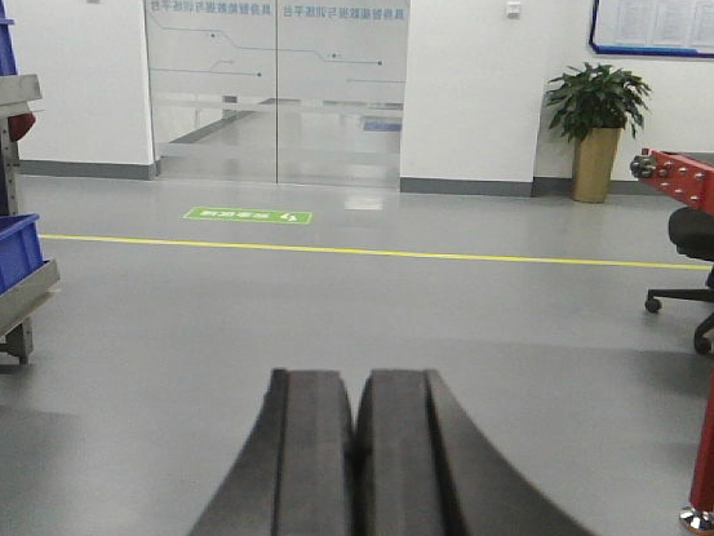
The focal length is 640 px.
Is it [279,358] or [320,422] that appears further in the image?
[279,358]

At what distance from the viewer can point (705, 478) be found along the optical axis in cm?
144.7

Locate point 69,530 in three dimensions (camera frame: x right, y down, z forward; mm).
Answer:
(-618, 562, 1406)

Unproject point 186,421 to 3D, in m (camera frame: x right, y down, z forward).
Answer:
(-0.472, 0.426, 1.796)

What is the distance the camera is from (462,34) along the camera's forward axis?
4.344 meters

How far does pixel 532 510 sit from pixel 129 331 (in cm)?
241.2

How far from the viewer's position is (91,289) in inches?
106.02

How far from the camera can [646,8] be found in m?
4.413

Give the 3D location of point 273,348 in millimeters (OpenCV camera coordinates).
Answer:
(-292, 279, 2236)

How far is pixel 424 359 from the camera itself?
7.176 feet

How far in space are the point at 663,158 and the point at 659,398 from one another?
2.531 feet

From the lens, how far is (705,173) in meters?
1.497

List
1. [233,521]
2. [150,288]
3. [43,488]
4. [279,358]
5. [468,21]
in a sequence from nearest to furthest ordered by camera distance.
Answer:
1. [233,521]
2. [43,488]
3. [279,358]
4. [150,288]
5. [468,21]

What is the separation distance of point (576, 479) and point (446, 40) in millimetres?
3449

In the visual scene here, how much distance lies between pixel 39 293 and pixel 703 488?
175.5 cm

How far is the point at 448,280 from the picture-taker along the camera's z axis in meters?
2.933

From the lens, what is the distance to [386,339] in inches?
91.90

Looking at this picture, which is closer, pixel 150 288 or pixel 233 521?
pixel 233 521

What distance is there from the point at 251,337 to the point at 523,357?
3.154ft

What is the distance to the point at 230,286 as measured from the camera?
109.21 inches

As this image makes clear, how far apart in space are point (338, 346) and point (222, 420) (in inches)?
22.53

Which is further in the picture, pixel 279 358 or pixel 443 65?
pixel 443 65

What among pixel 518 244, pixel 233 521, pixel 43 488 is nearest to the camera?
pixel 233 521
